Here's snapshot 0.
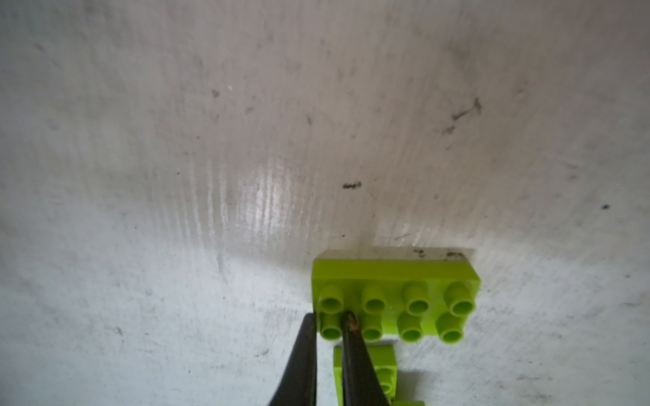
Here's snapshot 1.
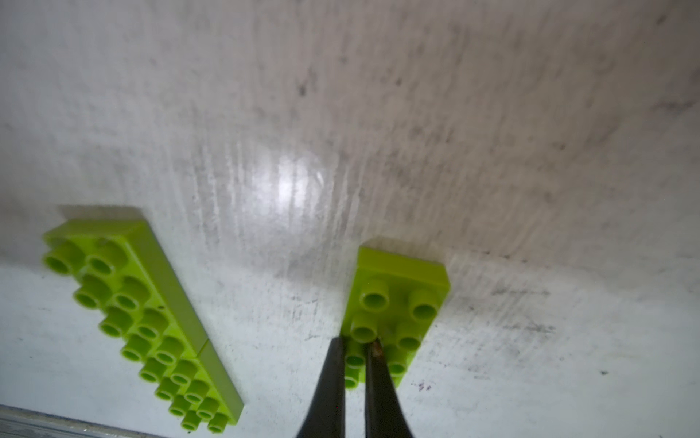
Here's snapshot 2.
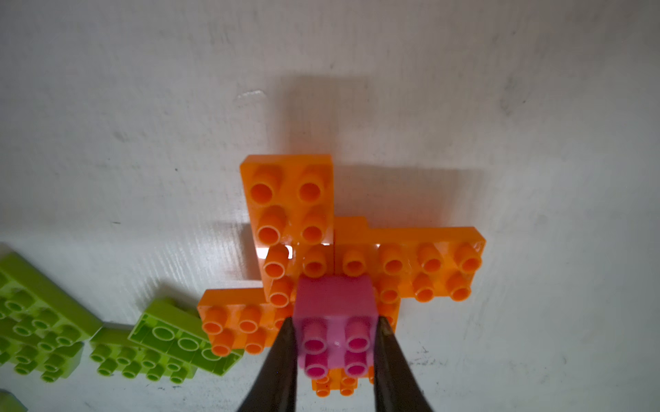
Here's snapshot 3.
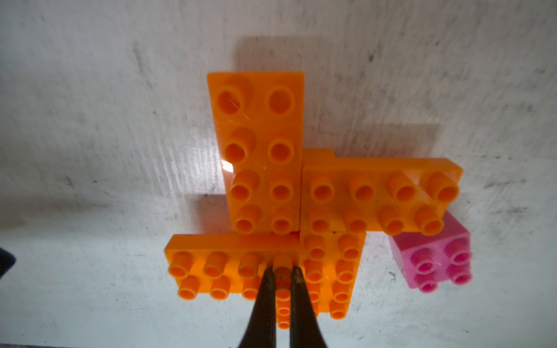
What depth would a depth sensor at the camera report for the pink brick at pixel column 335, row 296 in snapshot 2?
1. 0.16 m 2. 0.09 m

2.

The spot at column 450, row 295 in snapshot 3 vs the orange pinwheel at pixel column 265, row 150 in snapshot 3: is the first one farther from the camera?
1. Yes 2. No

1.

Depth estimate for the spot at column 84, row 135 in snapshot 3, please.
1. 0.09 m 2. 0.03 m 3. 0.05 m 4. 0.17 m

1.

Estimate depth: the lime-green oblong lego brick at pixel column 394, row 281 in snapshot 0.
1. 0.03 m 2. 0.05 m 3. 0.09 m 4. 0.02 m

3.

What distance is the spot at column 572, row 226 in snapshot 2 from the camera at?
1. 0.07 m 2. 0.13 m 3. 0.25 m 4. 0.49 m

2.

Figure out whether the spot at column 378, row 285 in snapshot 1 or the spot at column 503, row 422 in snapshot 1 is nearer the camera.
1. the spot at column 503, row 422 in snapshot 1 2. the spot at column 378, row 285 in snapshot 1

2.

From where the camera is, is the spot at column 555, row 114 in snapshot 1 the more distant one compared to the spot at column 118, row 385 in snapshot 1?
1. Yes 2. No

2.

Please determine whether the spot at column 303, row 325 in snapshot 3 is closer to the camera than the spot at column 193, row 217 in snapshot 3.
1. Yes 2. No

1.

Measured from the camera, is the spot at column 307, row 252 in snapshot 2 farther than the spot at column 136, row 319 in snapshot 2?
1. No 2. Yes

1.

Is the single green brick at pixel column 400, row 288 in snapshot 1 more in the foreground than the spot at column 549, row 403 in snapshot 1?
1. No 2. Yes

2.

